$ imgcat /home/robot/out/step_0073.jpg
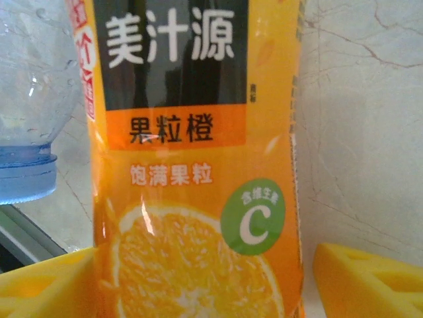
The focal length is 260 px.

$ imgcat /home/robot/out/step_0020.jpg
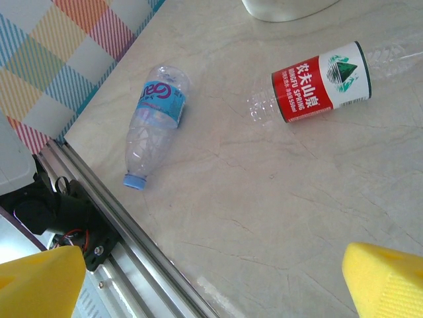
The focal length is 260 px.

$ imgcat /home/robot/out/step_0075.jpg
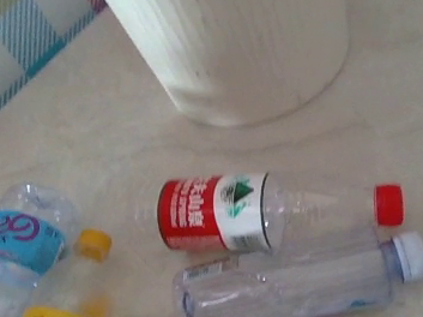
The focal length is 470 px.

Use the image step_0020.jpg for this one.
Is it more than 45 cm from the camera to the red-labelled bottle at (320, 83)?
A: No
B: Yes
A
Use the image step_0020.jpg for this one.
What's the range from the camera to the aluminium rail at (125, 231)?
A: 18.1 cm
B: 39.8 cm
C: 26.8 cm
B
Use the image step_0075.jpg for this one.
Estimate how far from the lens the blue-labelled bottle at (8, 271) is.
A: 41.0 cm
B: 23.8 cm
A
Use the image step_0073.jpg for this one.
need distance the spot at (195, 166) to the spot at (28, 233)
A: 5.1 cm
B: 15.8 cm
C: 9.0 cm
B
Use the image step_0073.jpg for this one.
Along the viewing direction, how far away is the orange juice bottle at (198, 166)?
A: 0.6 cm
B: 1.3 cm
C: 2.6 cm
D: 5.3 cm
D
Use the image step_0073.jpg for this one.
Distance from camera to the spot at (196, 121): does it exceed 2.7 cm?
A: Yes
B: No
A
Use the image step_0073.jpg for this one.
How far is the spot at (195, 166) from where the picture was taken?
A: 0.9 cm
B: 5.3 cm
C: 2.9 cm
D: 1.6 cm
B
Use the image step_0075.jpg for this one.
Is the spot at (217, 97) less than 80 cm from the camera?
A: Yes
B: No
A
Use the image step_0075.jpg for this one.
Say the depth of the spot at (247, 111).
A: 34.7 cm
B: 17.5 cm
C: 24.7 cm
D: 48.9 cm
D
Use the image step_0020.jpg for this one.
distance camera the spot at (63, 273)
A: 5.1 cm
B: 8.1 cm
B
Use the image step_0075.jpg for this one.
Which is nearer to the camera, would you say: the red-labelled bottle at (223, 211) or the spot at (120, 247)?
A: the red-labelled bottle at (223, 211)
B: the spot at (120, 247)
A
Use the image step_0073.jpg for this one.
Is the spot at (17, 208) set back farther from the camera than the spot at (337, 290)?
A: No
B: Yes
B
